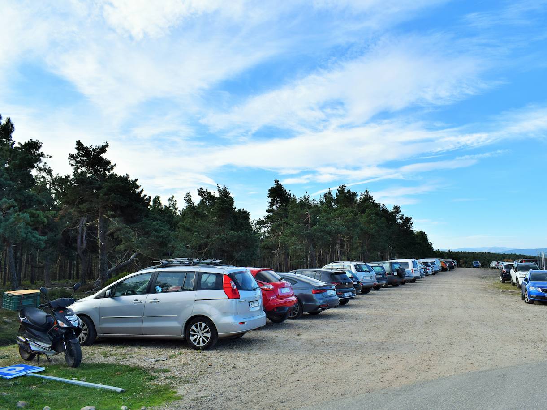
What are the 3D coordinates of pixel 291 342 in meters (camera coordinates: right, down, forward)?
(0.41, 3.09, 9.77)

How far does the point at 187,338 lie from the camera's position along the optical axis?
8.88 meters

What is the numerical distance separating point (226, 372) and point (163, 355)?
5.96 feet

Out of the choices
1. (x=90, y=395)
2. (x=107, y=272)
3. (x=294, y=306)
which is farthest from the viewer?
(x=107, y=272)

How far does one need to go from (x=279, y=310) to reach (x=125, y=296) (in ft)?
14.4

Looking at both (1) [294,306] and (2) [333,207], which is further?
(2) [333,207]

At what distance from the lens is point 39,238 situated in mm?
22835

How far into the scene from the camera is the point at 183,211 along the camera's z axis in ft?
177

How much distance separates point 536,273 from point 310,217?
28871 millimetres

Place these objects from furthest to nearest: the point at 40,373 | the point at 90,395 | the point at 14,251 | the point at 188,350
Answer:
the point at 14,251 > the point at 188,350 > the point at 40,373 > the point at 90,395

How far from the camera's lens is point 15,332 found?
62.9 ft

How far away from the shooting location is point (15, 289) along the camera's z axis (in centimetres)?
2744

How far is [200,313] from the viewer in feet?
28.8

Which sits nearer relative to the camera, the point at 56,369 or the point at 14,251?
the point at 56,369

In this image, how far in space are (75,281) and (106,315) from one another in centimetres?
4469

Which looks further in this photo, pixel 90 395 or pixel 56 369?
pixel 56 369

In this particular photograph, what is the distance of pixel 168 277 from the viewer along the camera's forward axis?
9.30 metres

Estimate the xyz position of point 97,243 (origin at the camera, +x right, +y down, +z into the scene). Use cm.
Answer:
(-1719, 375, 4302)

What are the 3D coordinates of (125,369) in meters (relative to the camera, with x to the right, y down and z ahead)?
(-2.42, 2.70, 7.17)

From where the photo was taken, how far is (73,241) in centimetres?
4547

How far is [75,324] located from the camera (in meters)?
7.56

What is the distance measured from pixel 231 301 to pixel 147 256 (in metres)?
23.7

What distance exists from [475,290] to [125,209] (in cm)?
2474
